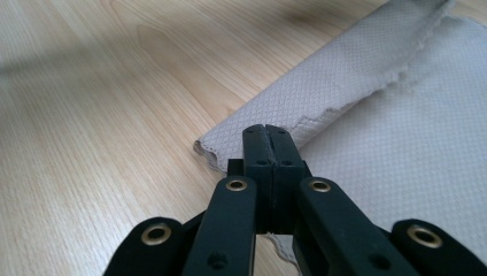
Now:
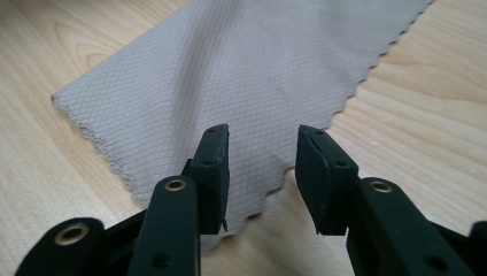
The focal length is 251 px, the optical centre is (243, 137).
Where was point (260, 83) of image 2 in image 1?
out of view
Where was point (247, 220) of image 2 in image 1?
out of view
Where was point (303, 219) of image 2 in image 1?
out of view
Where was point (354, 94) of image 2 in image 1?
out of view
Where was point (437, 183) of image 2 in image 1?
out of view
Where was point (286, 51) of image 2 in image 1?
out of view
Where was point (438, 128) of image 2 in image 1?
out of view
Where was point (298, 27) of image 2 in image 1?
out of view
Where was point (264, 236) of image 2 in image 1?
out of view
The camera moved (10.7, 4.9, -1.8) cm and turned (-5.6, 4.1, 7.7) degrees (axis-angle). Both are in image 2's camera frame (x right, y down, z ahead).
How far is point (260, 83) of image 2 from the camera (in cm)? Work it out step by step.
Match in image 1: out of view, so can't triangulate
Depth ≈ 14.3 cm
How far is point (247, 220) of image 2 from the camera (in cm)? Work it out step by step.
Match in image 1: out of view, so can't triangulate
Depth ≈ 10.6 cm
